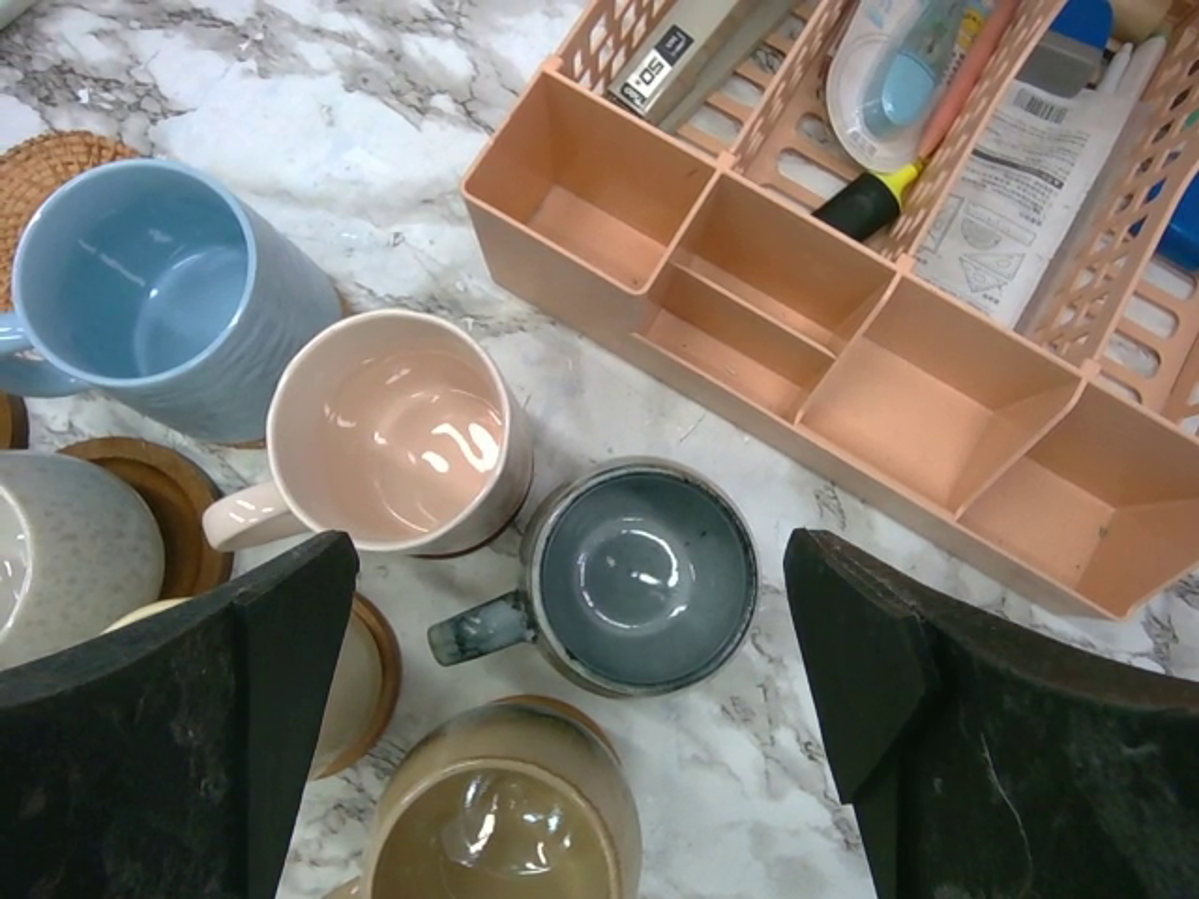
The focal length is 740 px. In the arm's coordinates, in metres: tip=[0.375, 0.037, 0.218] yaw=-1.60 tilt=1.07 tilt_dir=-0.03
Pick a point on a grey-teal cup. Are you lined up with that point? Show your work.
Grey-teal cup: pixel (634, 594)
Where the gripper would land if it went straight down: (575, 570)
Offset right in the picture ≈ 0.025 m
Offset up in the picture ≈ -0.010 m
Picture right, in the arm's axes = (cos(yaw), sin(yaw)) = (cos(-1.60), sin(-1.60)) = (-0.029, -1.000)
Picture up, in the arm's axes = (-sin(yaw), cos(yaw)) = (1.000, -0.029)
Move = offset right × picture right + offset up × picture up = 0.025 × (-0.029, -1.000) + (-0.010) × (1.000, -0.029) = (-0.011, -0.025) m
Target = tip + move = (0.375, 0.037) + (-0.011, -0.025) = (0.364, 0.012) m
Length of the move = √((-0.011)² + (-0.025)²) = 0.027 m
Lined up (within 0.02 m)? 0.027 ≥ 0.02, so no
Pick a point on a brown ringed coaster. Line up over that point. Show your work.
Brown ringed coaster: pixel (173, 486)
Where the gripper would land if it went straight down: (575, 570)
Offset right in the picture ≈ -0.188 m
Offset up in the picture ≈ 0.041 m
Picture right, in the arm's axes = (cos(yaw), sin(yaw)) = (cos(-1.60), sin(-1.60)) = (-0.029, -1.000)
Picture up, in the arm's axes = (-sin(yaw), cos(yaw)) = (1.000, -0.029)
Move = offset right × picture right + offset up × picture up = -0.188 × (-0.029, -1.000) + 0.041 × (1.000, -0.029) = (0.046, 0.187) m
Target = tip + move = (0.375, 0.037) + (0.046, 0.187) = (0.421, 0.224) m
Length of the move = √(0.046² + 0.187²) = 0.193 m
Lined up to begin with (within 0.02 m)? 0.193 ≥ 0.02, so no
